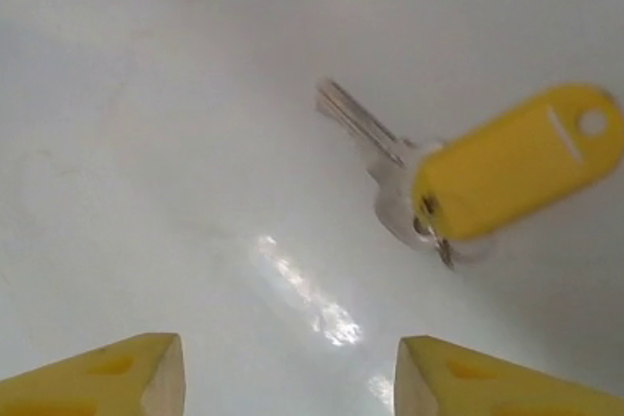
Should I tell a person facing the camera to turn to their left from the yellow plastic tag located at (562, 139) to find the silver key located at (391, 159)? No.
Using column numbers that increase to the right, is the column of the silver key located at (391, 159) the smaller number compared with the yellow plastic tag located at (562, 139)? Yes.
